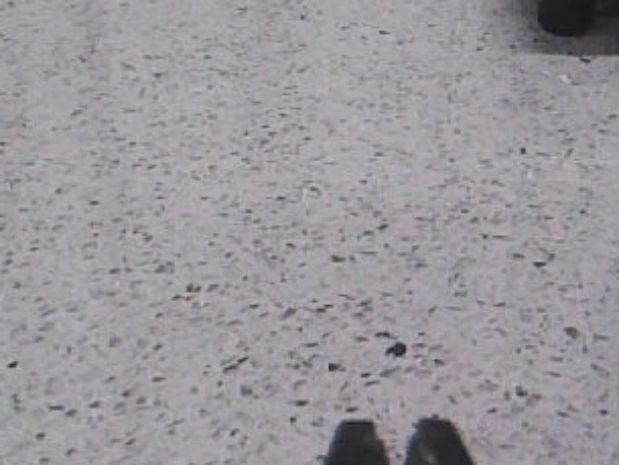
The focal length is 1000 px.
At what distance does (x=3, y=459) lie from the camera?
18.3 cm

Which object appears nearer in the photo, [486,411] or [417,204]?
[486,411]

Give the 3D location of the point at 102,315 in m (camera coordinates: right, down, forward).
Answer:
(-0.043, 0.017, 0.213)

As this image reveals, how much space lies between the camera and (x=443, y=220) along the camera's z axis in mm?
236

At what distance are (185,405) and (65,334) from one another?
0.033m

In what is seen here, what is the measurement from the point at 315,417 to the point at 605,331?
62 mm

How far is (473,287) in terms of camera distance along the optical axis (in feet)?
0.704

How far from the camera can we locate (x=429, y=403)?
7.41 inches

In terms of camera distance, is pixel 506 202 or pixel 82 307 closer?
pixel 82 307

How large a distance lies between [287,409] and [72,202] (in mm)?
89

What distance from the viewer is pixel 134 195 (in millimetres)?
248

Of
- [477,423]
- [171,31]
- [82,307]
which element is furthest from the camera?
[171,31]

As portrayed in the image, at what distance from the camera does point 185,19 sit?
0.332 m

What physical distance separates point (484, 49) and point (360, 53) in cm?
3.9

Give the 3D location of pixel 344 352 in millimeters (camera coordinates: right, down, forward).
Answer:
(7, 24, 201)

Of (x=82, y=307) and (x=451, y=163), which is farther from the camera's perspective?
(x=451, y=163)

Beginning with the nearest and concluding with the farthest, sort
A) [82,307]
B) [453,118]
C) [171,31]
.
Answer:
[82,307], [453,118], [171,31]

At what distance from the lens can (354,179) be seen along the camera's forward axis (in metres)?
0.251

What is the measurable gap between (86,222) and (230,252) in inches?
1.45

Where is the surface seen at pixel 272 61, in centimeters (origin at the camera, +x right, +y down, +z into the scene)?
(-1.1, -5.2, 30.6)

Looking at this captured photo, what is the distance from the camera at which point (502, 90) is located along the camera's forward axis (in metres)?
0.285

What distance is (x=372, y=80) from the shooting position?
29.4cm

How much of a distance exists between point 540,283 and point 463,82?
94 mm
